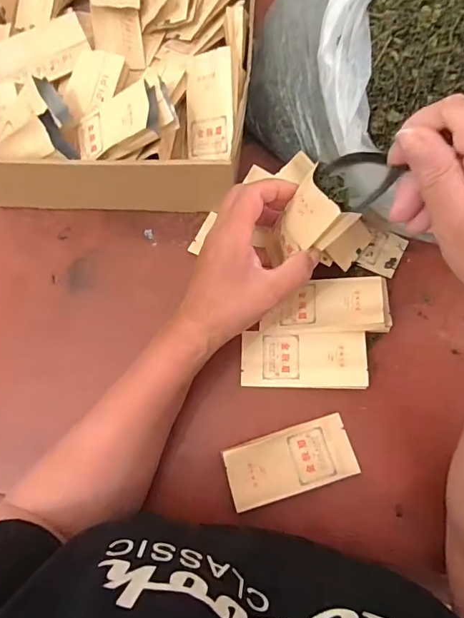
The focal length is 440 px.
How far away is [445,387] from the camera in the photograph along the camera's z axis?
0.401m

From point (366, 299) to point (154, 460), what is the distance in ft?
0.752

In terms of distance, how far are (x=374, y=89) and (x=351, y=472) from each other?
1.042 ft

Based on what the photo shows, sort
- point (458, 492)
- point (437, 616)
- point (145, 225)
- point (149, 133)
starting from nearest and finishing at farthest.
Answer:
point (437, 616) → point (458, 492) → point (149, 133) → point (145, 225)

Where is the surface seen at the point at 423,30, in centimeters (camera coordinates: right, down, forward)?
(14.9, -21.8, 34.8)

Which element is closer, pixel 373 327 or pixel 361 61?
pixel 361 61

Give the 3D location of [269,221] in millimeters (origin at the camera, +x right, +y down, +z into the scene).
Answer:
(33, -78, 395)

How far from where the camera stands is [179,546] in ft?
0.859

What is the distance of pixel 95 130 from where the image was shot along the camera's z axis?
40.0 cm

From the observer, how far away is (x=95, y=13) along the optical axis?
0.461m

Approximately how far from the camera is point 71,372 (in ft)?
1.408

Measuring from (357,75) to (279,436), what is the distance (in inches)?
11.69

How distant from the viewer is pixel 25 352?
1.407 feet

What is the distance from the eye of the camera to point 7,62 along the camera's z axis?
439 mm

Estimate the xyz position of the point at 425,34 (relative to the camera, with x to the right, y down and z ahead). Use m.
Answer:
(0.150, -0.215, 0.348)

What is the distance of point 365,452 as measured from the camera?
1.277 feet

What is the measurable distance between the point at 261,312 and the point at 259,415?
0.120m

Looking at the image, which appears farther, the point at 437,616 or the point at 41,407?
the point at 41,407

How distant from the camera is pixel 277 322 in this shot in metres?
0.414

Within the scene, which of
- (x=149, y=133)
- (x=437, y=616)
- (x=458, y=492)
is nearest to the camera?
(x=437, y=616)

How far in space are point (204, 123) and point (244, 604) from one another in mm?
382

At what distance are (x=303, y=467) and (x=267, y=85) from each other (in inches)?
14.26

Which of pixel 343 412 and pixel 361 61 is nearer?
pixel 361 61
